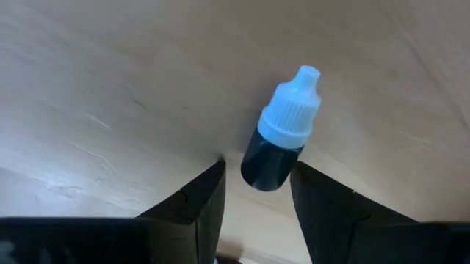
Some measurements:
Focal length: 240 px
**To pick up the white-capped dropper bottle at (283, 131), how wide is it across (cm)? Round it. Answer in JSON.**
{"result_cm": 2}

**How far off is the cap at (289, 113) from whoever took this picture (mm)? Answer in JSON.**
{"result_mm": 74}

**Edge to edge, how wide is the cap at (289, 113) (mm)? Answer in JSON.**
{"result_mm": 15}

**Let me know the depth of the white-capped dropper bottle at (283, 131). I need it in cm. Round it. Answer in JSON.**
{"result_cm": 8}

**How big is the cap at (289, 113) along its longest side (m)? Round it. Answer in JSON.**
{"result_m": 0.03}

